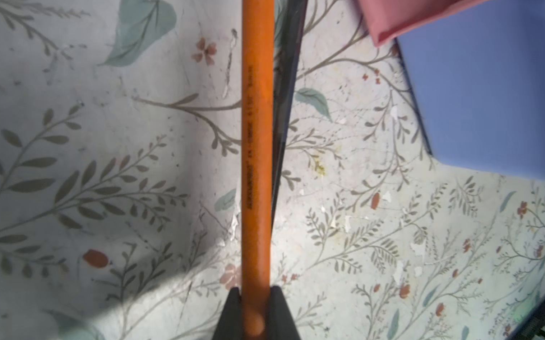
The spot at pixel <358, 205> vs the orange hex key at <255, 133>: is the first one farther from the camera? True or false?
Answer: True
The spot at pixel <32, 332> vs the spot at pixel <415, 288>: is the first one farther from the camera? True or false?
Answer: False
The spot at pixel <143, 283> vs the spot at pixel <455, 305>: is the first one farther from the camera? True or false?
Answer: False
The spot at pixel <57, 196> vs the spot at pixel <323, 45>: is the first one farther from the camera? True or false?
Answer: False
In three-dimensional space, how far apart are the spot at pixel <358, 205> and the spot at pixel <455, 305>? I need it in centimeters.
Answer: Best guess: 16.3 centimeters.
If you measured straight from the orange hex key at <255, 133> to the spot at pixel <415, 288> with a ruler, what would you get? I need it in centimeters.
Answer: About 19.8 centimeters, straight-line.
